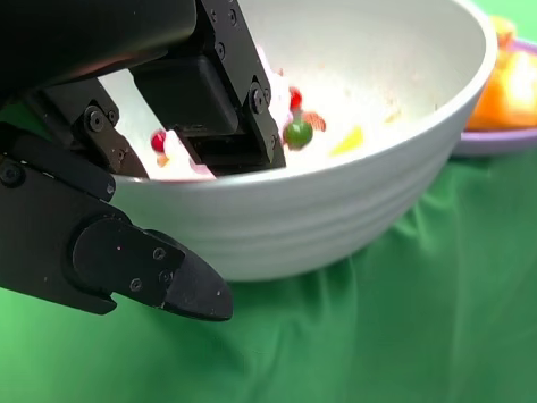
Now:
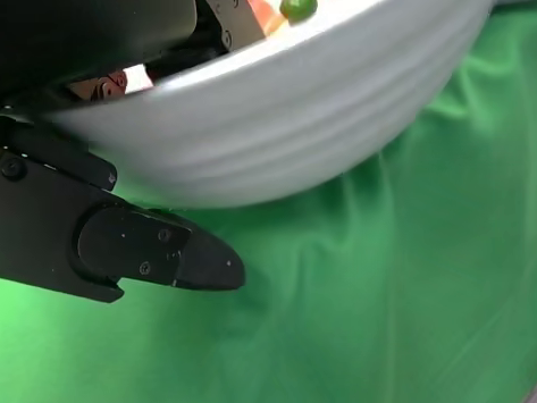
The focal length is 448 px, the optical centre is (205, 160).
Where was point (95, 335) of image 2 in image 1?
[86, 380]
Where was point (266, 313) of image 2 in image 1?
[246, 377]
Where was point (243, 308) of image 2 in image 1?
[227, 370]
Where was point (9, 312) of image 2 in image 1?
[0, 350]
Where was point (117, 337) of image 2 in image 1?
[107, 384]
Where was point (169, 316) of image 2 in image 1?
[159, 370]
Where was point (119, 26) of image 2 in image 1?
on the gripper
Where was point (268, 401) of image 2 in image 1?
out of view
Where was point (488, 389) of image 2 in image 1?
out of view
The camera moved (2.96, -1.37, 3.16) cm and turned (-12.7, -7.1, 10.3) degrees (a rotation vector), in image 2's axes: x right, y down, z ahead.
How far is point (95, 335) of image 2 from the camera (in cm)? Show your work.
Same point in image 1: (86, 380)
Lens distortion: small
Without the rotation = (86, 380) rotated by (12.7, 7.1, -10.3) degrees = (179, 275)
Parallax in x = 179 - 95 = 84 px
Pixels from centre = 179 - 205 = -26 px
Depth = (focal length × move right - pixels from centre × move ahead) / parallax = (448 × 2.96 - (-26) × 3.16) / 84 = (1326.08 - (-82.16)) / 84 = 1408.24 / 84 = 16.8 cm
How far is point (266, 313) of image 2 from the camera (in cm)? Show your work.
Same point in image 1: (246, 377)
Lens distortion: small
Without the rotation = (246, 377) rotated by (12.7, 7.1, -10.3) degrees = (325, 254)
Parallax in x = 325 - 266 = 59 px
Pixels from centre = 325 - 205 = 120 px
Depth = (focal length × move right - pixels from centre × move ahead) / parallax = (448 × 2.96 - 120 × 3.16) / 59 = (1326.08 - 379.2) / 59 = 946.88 / 59 = 16.0 cm
